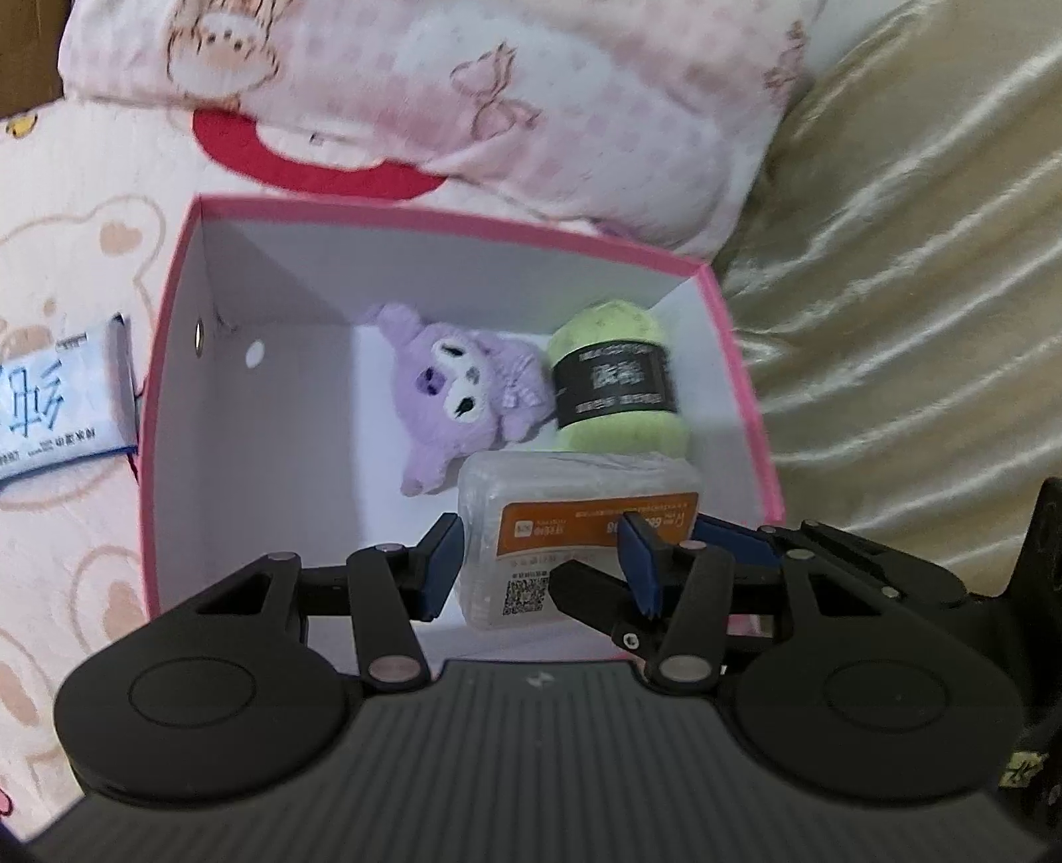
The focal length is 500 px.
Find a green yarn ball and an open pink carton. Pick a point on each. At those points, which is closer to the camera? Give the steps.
Green yarn ball: pixel (618, 379), depth ~ 27.1 cm
Open pink carton: pixel (166, 399), depth ~ 14.8 cm
Comparison: 14.8 < 27.1
Answer: open pink carton
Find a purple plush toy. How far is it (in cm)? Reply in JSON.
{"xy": [458, 392], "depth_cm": 26.1}
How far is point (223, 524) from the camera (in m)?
0.213
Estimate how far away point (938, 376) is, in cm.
41.8
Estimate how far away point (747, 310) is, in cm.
72.0
